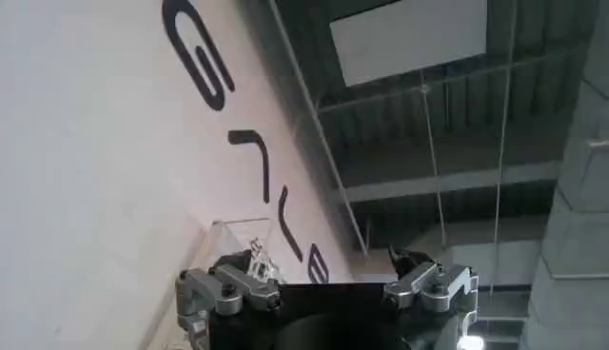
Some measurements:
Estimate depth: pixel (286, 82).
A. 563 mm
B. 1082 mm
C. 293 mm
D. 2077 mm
D. 2077 mm
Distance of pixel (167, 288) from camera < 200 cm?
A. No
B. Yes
B. Yes
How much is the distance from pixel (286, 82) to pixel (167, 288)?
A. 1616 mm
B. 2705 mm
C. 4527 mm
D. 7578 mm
A. 1616 mm
